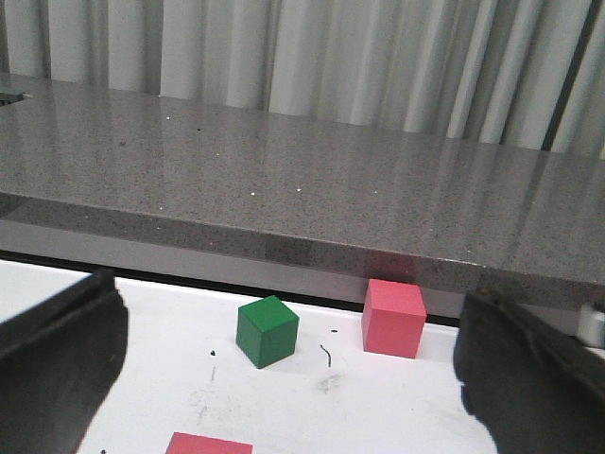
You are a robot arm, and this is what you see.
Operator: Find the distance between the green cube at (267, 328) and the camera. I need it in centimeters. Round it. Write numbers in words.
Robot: Forty-seven centimetres
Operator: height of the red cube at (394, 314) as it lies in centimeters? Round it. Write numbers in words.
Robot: Six centimetres
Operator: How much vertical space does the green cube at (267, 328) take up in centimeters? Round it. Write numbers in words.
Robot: Five centimetres
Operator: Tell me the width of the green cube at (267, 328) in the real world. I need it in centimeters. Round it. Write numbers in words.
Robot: Seven centimetres
